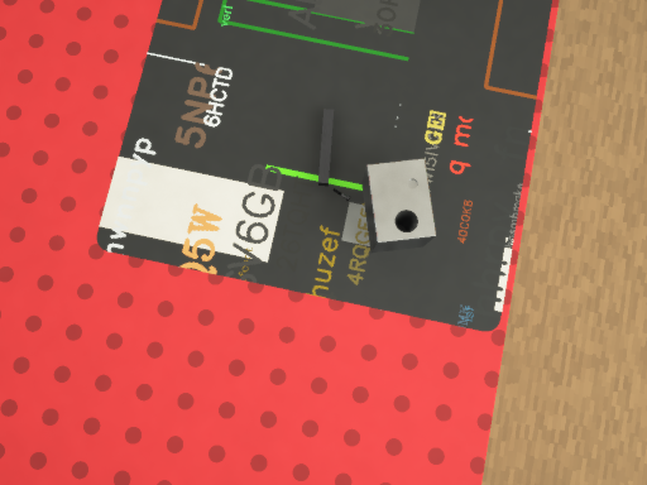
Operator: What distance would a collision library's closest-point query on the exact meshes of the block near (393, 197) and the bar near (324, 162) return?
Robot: 0.031 meters.
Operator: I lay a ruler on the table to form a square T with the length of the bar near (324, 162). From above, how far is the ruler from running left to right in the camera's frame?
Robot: 1°.
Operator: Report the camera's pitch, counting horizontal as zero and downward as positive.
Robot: 81°.
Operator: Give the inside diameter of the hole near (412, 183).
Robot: 0.009 meters.
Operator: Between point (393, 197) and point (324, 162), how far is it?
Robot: 0.088 meters.
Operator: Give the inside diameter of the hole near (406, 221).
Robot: 0.019 meters.
